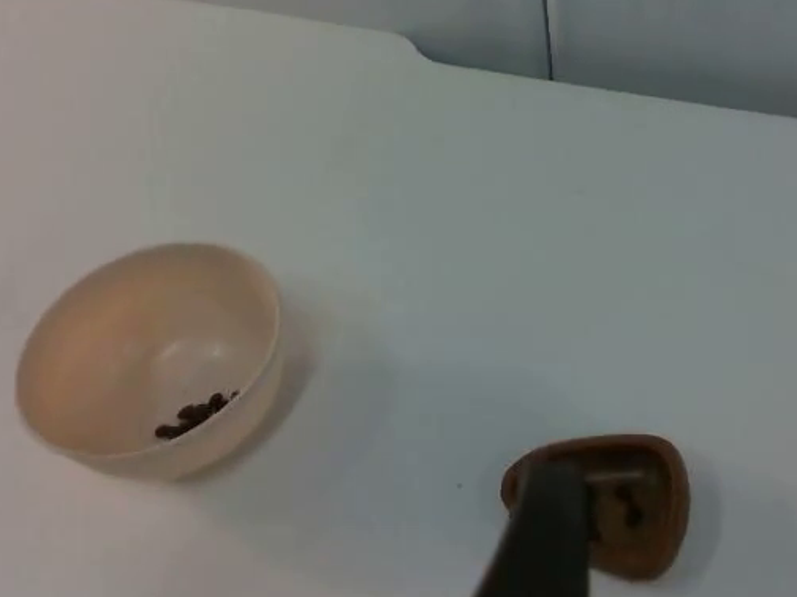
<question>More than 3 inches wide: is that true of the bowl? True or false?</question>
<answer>True</answer>
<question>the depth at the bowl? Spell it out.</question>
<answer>Twenty-three inches</answer>
